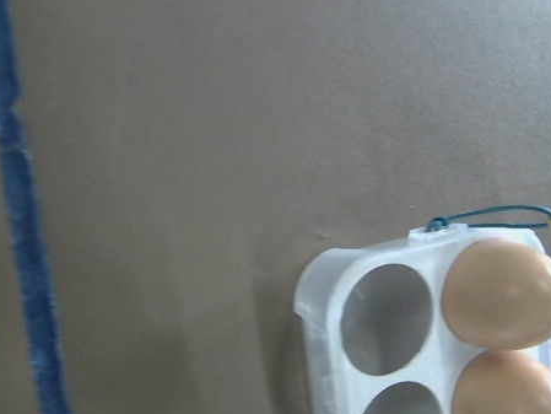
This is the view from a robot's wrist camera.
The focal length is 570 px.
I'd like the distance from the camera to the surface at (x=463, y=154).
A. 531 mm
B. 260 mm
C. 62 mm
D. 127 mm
B. 260 mm
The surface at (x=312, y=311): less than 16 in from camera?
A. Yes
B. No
A. Yes
